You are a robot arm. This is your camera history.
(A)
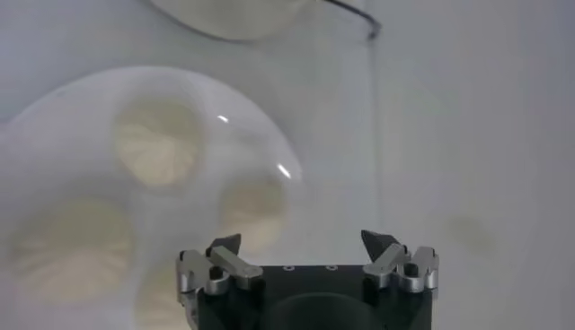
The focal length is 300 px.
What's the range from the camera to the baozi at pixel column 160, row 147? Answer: 30.8 centimetres
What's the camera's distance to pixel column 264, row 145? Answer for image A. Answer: 38.1 centimetres
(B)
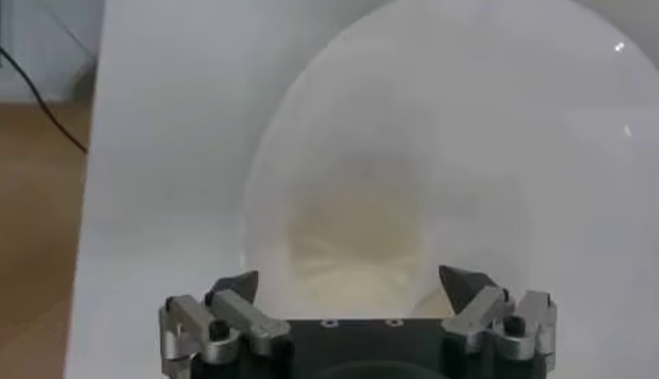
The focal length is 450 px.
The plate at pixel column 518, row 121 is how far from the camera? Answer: 29.5 centimetres
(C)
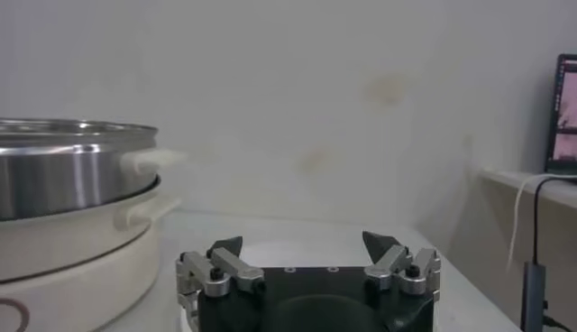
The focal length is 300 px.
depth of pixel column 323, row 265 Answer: 48.6 centimetres
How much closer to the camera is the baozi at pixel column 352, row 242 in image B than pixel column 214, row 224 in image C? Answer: 38.6 centimetres
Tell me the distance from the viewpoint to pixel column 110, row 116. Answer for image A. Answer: 27.4 centimetres
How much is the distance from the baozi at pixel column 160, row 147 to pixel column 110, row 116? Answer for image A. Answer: 5.4 centimetres
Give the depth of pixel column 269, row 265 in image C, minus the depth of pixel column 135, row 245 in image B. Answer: 20.1 centimetres
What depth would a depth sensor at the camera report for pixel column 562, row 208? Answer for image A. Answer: 50.9 centimetres
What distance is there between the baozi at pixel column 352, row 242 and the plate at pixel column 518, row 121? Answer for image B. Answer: 13.6 centimetres
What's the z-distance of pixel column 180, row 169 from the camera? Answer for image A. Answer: 31.9 centimetres
